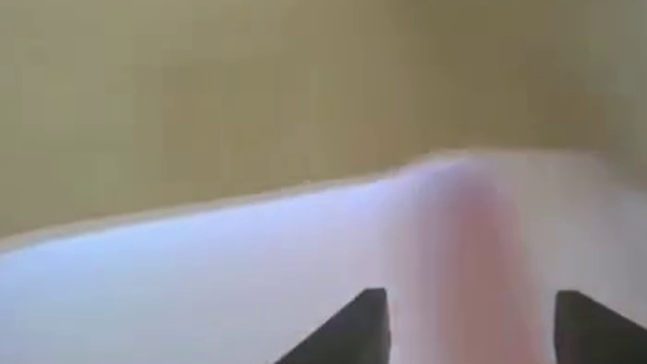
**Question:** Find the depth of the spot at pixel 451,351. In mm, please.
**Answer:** 201 millimeters

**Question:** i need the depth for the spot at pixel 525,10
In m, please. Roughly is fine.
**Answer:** 0.24 meters

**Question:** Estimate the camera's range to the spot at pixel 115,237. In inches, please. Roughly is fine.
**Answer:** 7 inches

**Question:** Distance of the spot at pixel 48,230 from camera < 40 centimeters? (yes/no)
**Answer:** Yes

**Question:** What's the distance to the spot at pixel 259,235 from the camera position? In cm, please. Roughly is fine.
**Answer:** 19 centimeters

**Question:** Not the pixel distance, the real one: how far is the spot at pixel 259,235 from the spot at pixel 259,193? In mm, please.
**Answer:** 13 millimeters

